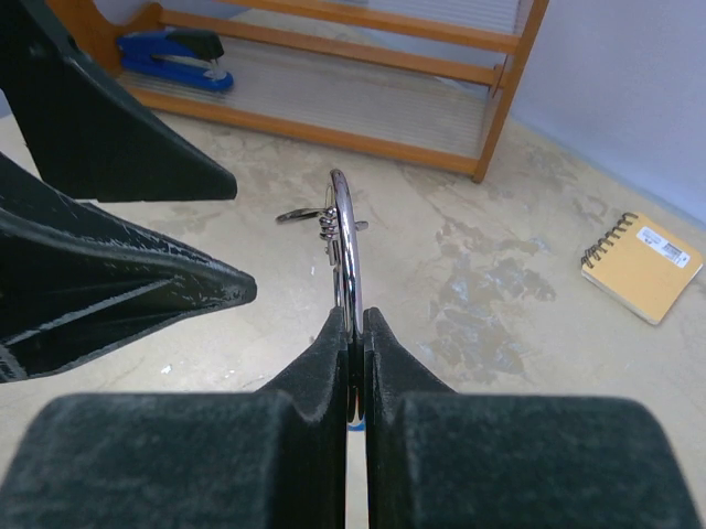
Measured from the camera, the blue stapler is 520 millimeters away.
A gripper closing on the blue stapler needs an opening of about 63 millimeters.
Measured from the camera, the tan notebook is 412 millimeters away.
